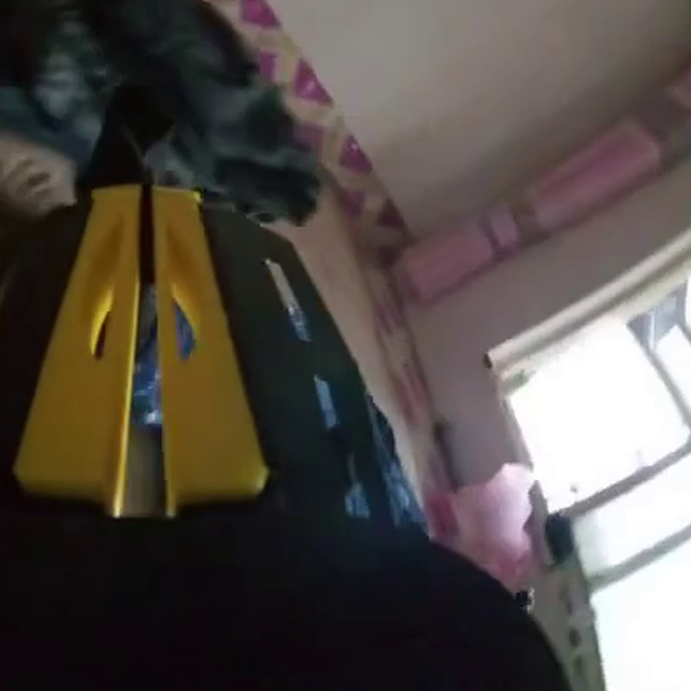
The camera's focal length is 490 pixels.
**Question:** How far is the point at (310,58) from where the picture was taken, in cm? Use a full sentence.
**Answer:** The camera sees the point at (310,58) at a depth of 212.6cm.

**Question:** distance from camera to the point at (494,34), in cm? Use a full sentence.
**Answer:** From the viewpoint of this photo, the point at (494,34) is 216.7cm away.

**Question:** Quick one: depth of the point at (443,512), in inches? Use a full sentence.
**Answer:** In camera coordinates, the point at (443,512) has a depth of 74.6in.

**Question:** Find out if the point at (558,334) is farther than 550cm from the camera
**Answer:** No

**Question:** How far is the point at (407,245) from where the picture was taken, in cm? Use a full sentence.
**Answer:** The distance from the camera to the point at (407,245) is 303.8cm.

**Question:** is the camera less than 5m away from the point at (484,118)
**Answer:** Yes

